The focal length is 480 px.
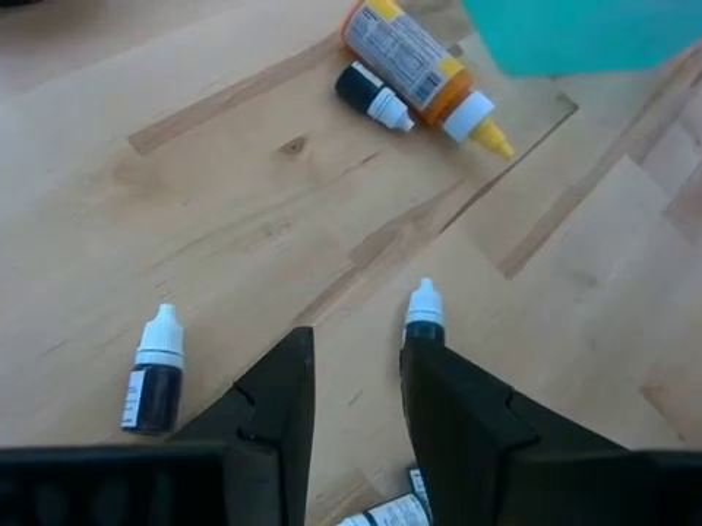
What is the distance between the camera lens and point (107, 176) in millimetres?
207

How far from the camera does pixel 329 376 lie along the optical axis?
206 millimetres

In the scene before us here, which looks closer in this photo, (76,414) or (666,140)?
(76,414)

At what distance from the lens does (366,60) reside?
0.27 m

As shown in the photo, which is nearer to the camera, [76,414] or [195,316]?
[76,414]

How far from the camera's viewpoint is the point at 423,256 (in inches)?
9.75

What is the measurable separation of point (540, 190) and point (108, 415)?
26.1cm

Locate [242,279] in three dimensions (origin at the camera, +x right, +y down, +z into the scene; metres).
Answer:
(-0.049, 0.008, 0.209)

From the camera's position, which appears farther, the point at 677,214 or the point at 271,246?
the point at 677,214

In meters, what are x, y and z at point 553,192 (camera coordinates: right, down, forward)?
(0.124, -0.044, 0.299)

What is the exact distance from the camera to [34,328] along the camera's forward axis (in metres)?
0.17

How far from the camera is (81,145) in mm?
208

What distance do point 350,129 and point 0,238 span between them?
0.18m

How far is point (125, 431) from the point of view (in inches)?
6.69

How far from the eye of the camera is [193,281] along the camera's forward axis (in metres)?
0.20

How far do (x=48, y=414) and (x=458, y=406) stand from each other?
0.520ft

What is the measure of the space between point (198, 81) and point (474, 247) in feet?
0.56

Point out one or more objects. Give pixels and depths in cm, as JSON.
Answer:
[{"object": "small dark vial", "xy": [423, 310], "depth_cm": 21.8}, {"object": "orange-yellow bottle", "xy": [424, 66], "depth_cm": 25.9}]
